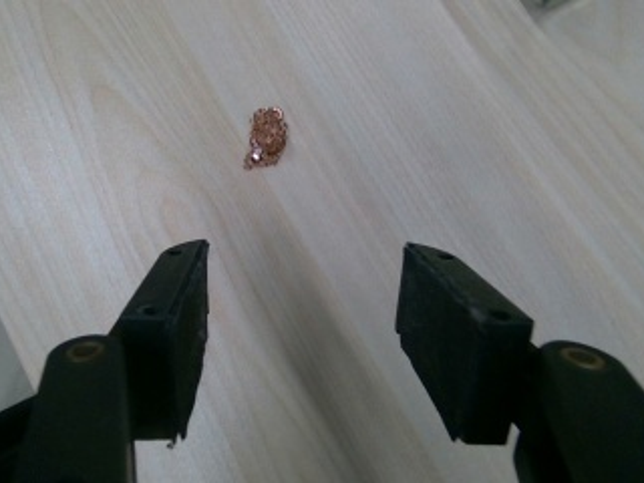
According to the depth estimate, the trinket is 0.156 meters from the camera.
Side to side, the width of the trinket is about 0.012 meters.
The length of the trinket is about 0.022 meters.
